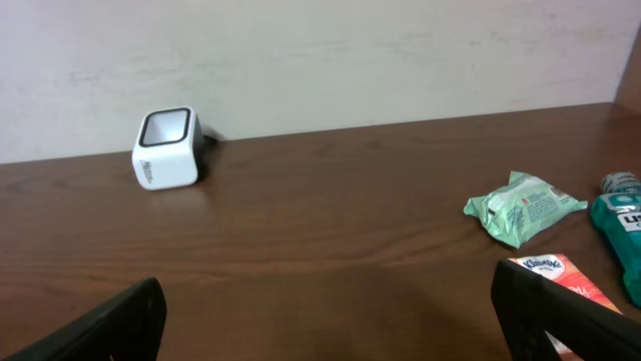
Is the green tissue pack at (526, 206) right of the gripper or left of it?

right

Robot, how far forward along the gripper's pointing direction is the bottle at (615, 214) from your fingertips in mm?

192 millimeters

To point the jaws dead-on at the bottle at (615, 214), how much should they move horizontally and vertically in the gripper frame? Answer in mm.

279 millimeters right / 85 millimeters down

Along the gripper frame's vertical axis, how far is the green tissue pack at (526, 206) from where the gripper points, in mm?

89 millimeters down

